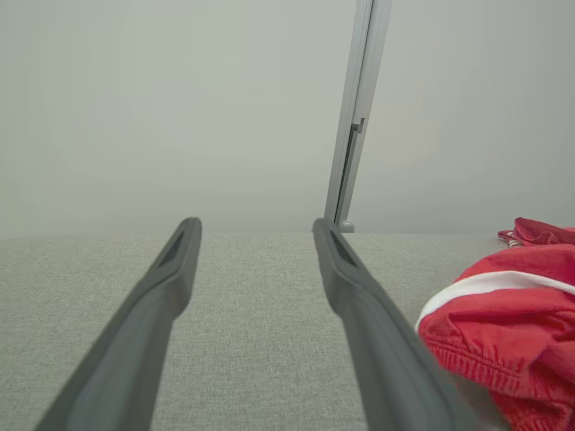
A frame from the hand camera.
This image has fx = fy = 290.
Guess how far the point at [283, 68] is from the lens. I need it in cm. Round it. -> 58 cm
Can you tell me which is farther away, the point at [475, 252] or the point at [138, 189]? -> The point at [138, 189]
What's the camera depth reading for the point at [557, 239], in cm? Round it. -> 41 cm
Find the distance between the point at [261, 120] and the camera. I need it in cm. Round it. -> 62 cm
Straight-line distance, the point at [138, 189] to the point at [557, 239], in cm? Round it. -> 75 cm
